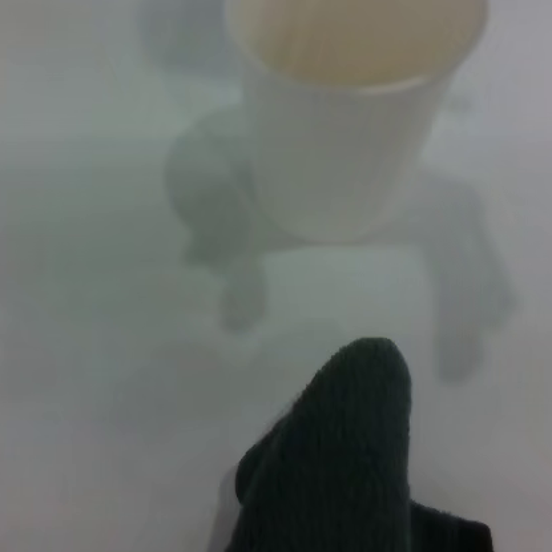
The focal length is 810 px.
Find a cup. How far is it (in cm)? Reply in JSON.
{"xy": [353, 27], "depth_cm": 25.4}
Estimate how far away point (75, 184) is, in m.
0.296
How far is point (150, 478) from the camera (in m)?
0.235
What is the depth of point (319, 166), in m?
0.238
